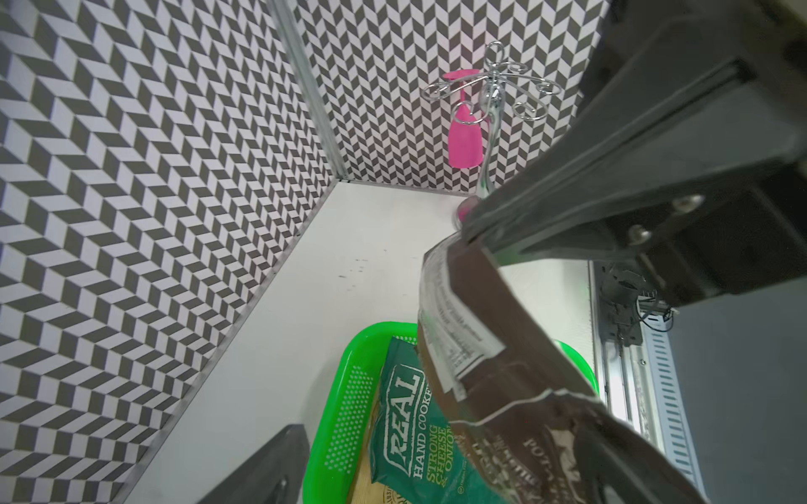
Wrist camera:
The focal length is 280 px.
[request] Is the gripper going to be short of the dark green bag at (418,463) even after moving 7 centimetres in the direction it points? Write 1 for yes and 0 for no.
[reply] 1
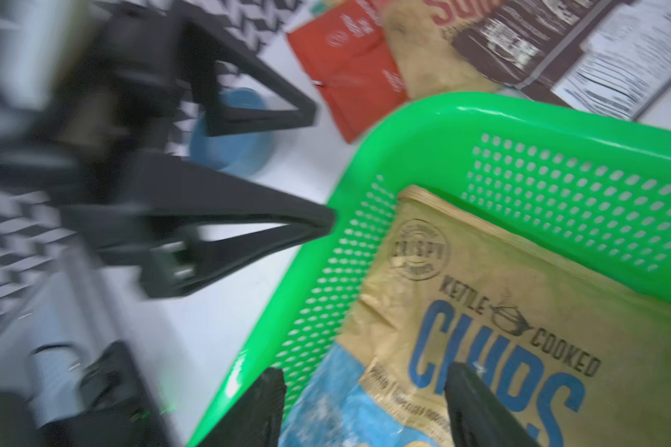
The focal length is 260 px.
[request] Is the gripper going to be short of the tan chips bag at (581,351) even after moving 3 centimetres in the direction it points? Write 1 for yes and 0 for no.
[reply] 1
